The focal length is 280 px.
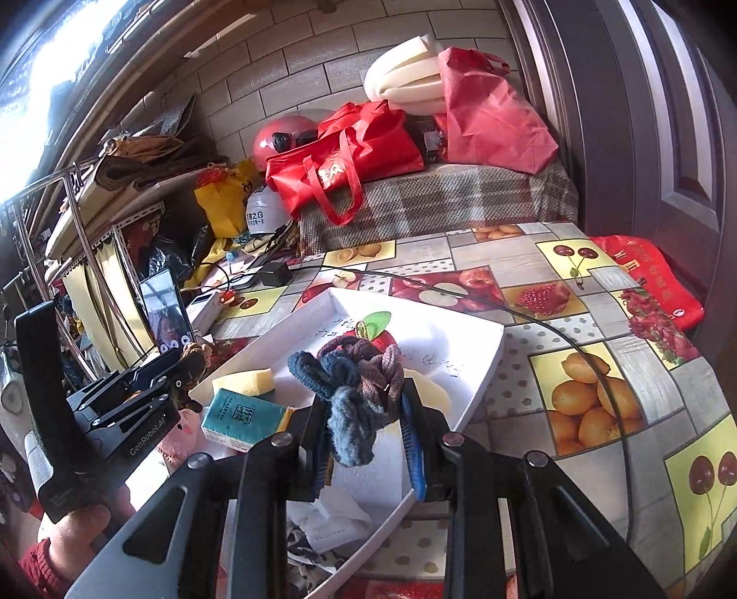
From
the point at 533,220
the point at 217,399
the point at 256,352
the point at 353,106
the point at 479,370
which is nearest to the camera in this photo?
the point at 217,399

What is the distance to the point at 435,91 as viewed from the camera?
54.2 centimetres

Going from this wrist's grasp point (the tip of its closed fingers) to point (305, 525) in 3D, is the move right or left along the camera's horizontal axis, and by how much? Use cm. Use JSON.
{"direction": "left", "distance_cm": 3.6}

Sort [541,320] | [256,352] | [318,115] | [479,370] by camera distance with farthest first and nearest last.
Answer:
[318,115], [256,352], [541,320], [479,370]

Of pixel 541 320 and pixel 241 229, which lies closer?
pixel 541 320

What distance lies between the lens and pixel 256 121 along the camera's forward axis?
2.816ft

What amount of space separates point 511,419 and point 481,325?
0.09 meters

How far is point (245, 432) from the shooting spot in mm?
213

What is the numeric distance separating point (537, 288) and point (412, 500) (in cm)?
31.3

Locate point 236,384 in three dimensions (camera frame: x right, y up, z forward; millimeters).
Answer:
(-131, -73, 263)

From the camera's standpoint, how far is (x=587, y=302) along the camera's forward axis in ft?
0.91

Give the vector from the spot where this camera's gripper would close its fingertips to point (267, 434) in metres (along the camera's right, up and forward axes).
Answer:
(-0.084, -0.067, 0.087)

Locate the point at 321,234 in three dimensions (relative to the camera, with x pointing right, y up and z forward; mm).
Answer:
(-118, 211, 742)

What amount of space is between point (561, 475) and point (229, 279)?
2.225ft

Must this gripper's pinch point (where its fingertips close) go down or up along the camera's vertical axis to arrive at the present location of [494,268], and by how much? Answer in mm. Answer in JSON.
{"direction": "up", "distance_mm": 105}

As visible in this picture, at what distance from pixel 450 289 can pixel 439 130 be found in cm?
54.7

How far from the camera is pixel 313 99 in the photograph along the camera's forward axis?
2.600 feet

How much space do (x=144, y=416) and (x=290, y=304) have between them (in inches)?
14.16

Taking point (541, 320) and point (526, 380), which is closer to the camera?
point (526, 380)

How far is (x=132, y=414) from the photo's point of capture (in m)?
0.12

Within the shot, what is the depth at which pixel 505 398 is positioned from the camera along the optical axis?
225 mm

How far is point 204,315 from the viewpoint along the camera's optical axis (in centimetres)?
47.5

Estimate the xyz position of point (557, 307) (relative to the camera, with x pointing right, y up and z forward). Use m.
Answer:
(0.235, 0.007, 0.292)

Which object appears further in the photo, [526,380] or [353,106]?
[353,106]

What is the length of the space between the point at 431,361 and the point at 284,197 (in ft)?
2.02

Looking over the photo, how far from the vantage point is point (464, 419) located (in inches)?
7.50

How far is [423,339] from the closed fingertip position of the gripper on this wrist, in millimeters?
193
